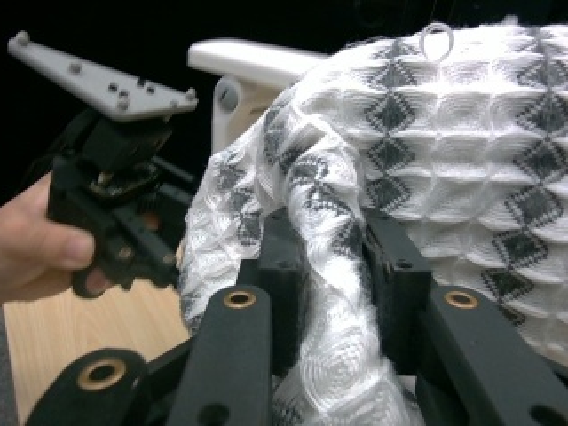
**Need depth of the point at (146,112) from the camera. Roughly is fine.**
202 mm

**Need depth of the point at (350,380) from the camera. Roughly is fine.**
70 mm

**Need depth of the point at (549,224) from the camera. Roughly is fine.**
91 mm

